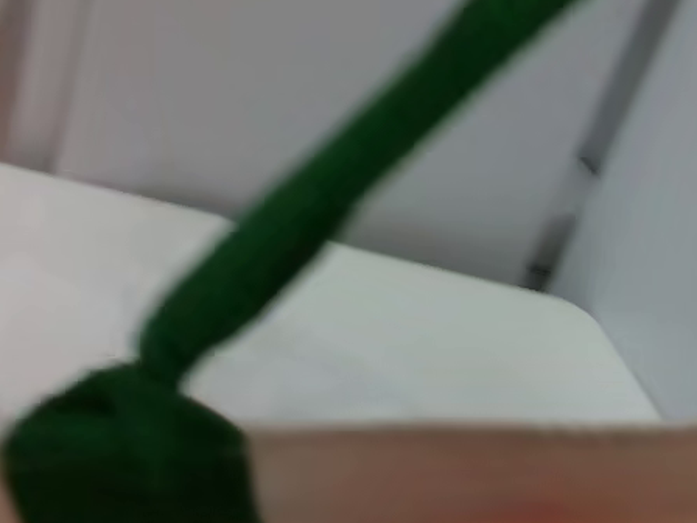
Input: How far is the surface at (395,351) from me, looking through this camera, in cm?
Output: around 58.1 cm
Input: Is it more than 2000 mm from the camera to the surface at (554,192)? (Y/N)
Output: N
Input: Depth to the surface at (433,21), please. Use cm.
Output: around 65.9 cm
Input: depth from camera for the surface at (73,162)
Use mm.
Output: around 660 mm
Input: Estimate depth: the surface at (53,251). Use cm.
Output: around 55.7 cm
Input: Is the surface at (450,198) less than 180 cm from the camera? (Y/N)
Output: Y
